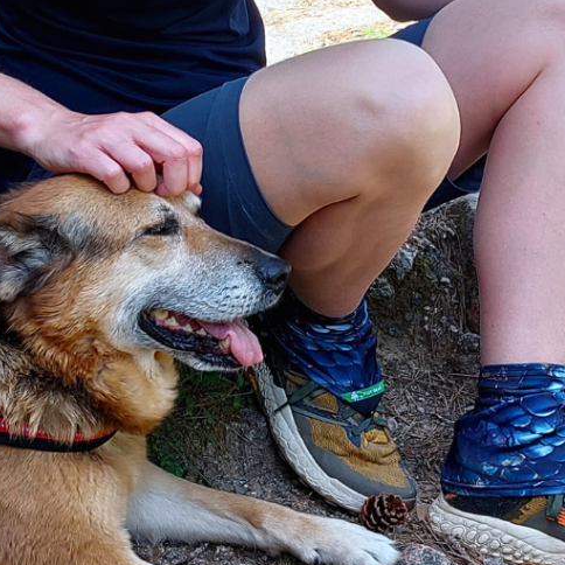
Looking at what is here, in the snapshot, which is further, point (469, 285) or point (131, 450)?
point (469, 285)

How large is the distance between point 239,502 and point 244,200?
806 mm

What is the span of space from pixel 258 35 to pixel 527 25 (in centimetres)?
81

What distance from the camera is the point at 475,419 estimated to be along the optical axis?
283 centimetres

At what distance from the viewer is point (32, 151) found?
2.31 metres

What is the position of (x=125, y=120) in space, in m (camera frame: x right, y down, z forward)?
(-0.33, -0.34, 2.30)

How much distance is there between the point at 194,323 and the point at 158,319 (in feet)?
0.32

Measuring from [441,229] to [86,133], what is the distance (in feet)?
5.79

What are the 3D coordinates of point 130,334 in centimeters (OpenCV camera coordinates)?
(-36, 12, 263)

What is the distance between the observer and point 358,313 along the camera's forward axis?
9.89ft

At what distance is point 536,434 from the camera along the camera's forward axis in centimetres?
274

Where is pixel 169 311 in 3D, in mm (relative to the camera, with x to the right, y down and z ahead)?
(-274, 68, 2690)

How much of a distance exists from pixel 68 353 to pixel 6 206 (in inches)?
14.7

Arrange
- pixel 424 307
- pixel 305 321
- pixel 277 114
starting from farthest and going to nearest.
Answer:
pixel 424 307
pixel 305 321
pixel 277 114

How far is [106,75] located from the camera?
109 inches

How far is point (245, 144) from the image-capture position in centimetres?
253

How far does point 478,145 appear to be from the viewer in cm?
297

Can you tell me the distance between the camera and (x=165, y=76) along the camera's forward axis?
9.33ft

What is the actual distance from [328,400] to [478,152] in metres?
0.79

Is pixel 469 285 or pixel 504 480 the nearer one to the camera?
pixel 504 480

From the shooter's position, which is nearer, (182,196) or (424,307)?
(182,196)

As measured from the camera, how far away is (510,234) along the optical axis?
2777 millimetres

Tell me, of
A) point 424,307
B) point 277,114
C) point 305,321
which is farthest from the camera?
point 424,307
